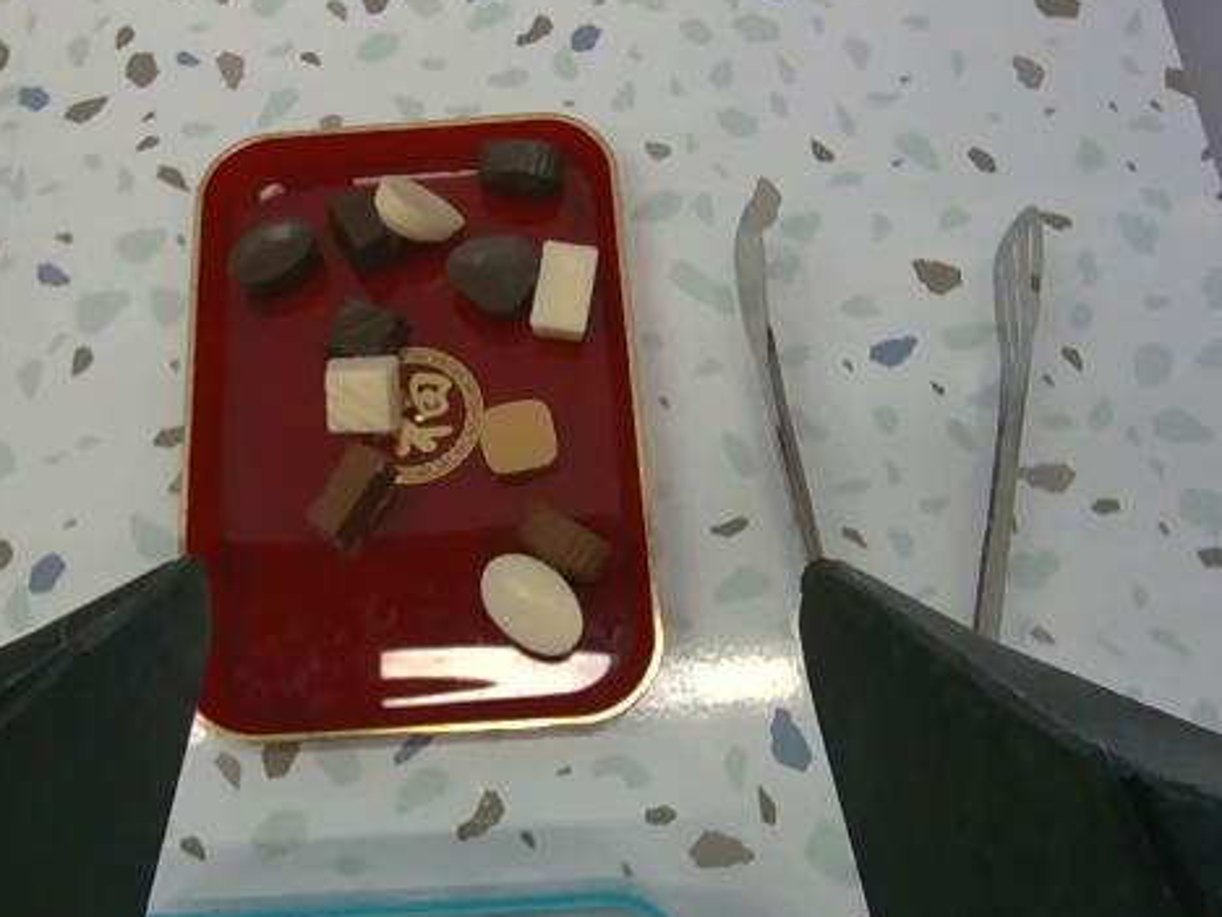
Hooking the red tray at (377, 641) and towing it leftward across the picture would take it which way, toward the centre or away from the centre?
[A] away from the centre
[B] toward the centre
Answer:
A
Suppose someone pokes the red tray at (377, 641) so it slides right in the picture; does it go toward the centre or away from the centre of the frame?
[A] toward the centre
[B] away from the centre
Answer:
A
